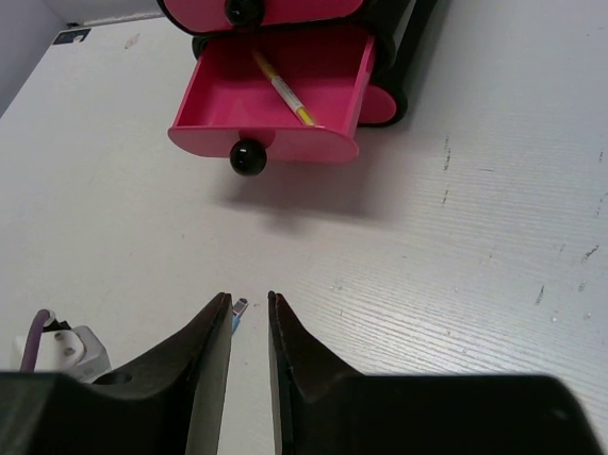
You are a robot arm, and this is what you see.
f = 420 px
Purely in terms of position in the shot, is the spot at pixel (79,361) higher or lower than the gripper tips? lower
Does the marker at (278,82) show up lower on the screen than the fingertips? no
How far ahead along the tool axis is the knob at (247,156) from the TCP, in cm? 19.0 cm
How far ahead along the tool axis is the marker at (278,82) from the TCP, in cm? 27.3 cm
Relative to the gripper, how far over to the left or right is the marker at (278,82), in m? right: 0.014 m
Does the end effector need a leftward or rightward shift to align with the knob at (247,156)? left
